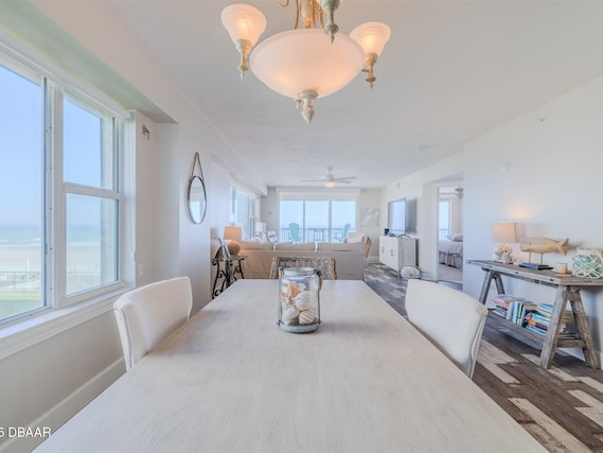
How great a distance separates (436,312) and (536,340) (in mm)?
2122

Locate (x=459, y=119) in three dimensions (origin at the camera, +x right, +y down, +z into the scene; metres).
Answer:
(1.79, -1.21, 3.32)

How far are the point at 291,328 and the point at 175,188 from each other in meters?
2.03

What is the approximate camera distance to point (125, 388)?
0.75m

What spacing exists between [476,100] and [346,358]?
115 inches

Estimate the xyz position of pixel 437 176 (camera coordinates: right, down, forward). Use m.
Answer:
(2.62, -0.96, 5.65)

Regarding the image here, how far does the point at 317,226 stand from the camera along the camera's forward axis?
9.96m

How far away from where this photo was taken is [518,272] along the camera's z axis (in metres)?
2.80

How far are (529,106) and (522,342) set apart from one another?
2375 millimetres

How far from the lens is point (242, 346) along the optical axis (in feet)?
3.36

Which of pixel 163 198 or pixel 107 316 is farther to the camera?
pixel 163 198

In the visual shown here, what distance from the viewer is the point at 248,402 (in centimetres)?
70

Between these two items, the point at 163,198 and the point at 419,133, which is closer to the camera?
the point at 163,198

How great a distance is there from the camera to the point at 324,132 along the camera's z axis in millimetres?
3841

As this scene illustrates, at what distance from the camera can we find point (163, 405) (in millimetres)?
683

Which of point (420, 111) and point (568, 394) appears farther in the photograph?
point (420, 111)

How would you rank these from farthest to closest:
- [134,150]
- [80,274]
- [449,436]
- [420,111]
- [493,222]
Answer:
1. [493,222]
2. [420,111]
3. [134,150]
4. [80,274]
5. [449,436]

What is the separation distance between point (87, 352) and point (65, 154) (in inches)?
48.4

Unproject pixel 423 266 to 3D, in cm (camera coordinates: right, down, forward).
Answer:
(275, 91, 662)

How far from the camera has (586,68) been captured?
88.6 inches

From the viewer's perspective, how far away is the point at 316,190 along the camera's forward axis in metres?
9.50

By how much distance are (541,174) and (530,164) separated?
0.19 metres

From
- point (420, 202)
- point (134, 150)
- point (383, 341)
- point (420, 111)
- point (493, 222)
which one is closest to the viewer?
point (383, 341)
